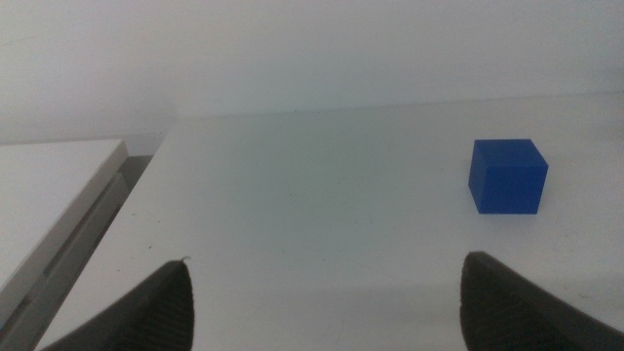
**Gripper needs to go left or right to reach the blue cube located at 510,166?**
Right

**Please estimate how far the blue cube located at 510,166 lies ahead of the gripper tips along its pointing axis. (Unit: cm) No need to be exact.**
26 centimeters

